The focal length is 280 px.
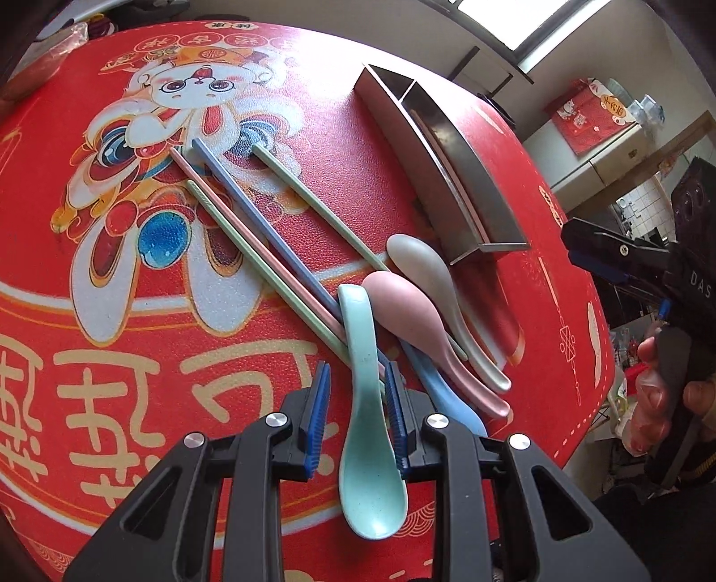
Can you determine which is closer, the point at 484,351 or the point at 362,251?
the point at 362,251

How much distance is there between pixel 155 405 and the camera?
0.10 metres

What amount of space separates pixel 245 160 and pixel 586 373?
0.50 meters

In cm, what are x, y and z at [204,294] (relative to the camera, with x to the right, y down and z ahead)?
(-8.1, -0.2, 13.3)

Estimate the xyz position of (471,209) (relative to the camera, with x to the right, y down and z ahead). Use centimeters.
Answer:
(12.5, -9.6, 26.9)

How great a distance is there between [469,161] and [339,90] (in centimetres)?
17.7

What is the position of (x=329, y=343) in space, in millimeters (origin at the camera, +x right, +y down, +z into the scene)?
(-15, 25, 150)

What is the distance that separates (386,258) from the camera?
0.637 feet

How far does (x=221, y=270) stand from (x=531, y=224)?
16.59 inches

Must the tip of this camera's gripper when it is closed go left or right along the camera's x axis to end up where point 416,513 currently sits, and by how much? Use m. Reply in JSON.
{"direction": "right", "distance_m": 0.039}

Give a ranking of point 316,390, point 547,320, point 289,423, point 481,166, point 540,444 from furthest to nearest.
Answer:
point 547,320
point 481,166
point 540,444
point 316,390
point 289,423

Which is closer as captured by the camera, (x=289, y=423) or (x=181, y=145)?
(x=289, y=423)

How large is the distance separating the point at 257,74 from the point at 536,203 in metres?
0.49

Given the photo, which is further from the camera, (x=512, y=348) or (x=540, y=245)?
(x=540, y=245)

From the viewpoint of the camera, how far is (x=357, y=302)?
0.15 metres

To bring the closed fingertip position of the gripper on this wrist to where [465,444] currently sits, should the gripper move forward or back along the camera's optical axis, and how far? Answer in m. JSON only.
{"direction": "back", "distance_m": 0.065}

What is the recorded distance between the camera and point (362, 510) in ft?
0.37

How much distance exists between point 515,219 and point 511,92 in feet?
5.78

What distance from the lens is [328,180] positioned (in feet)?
0.65

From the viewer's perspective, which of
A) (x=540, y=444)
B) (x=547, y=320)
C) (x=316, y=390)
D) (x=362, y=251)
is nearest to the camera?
(x=316, y=390)

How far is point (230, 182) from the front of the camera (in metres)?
0.15

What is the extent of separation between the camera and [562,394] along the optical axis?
247 mm

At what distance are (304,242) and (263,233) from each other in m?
0.03

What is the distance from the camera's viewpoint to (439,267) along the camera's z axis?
188mm

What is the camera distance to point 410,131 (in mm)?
219

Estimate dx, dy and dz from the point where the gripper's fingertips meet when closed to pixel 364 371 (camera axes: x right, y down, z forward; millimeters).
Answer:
(5, 1, 1)

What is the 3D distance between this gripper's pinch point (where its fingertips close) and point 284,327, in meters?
0.04
